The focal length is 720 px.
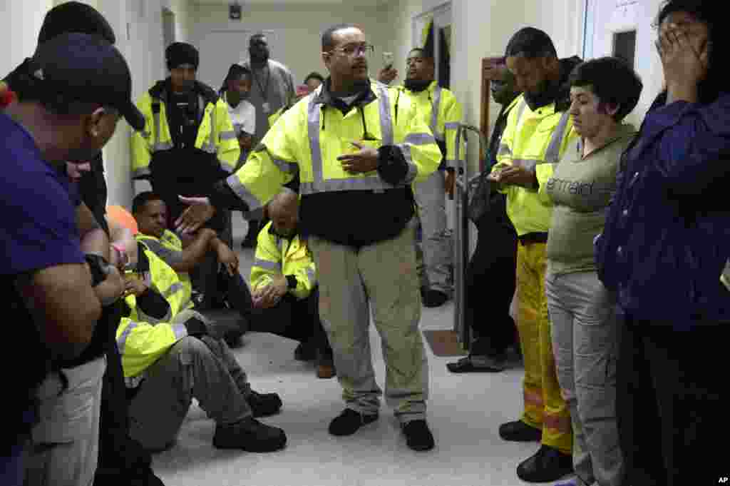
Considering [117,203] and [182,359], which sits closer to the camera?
[182,359]

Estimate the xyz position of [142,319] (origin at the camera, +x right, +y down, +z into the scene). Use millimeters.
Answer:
(-845, 289, 2719)

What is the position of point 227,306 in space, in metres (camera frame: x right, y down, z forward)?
(-0.78, 0.36, 4.03)

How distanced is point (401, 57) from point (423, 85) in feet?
13.7

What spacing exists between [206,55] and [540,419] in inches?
328

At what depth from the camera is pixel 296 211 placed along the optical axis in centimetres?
357

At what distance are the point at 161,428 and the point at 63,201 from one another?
1.72 meters

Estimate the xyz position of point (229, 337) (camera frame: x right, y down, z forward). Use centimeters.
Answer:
(-74, 51, 389)

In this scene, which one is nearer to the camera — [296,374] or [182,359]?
[182,359]

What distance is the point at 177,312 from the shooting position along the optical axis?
9.51 feet

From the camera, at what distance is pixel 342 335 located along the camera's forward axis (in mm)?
2797

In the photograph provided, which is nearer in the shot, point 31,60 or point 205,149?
point 31,60

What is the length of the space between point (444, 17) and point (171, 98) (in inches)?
105

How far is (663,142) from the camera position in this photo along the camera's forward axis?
4.71 ft

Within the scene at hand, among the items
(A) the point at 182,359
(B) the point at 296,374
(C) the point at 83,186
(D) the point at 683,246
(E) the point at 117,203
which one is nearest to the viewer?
(D) the point at 683,246

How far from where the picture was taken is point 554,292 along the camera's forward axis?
7.23ft

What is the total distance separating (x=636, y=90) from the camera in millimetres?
2078

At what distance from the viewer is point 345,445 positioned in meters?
2.76

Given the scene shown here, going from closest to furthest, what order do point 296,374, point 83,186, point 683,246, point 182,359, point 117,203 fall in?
point 683,246
point 83,186
point 182,359
point 296,374
point 117,203

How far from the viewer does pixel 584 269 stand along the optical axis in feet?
6.90

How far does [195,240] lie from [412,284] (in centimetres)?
138

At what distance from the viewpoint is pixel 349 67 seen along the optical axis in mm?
2662

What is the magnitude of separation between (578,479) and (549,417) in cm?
23
